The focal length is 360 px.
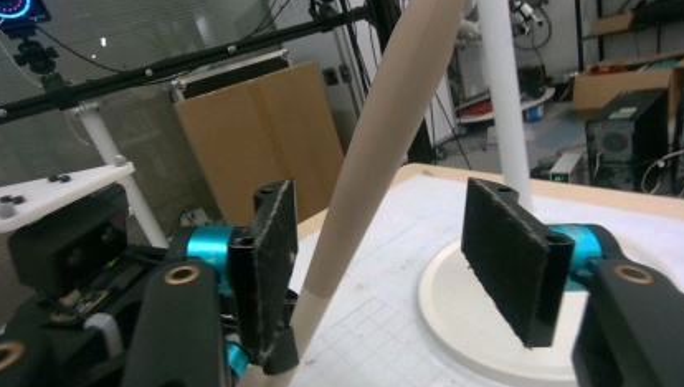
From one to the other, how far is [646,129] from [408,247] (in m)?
1.48

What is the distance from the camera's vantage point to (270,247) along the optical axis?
0.08m

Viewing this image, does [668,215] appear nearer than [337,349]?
No

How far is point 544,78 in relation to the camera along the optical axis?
2.92m

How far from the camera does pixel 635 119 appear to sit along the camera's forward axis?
1324 millimetres

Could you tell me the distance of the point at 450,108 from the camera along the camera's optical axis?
2.42 meters

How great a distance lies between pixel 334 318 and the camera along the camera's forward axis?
0.38 m

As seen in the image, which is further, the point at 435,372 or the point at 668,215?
the point at 668,215

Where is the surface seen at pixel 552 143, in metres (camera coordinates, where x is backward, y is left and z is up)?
(-2.177, -1.287, 0.308)

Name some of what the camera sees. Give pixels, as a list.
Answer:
- spoon shaft (382,136)

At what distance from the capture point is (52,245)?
15.7cm

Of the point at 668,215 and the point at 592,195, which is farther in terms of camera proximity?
the point at 592,195

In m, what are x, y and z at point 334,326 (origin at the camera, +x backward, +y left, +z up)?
(-0.367, 0.008, -0.136)

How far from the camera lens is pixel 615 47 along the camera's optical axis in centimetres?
270.9

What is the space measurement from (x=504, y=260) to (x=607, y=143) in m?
1.68

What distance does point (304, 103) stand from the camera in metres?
1.85

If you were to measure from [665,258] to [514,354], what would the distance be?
0.586 ft

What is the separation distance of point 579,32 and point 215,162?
276.2cm
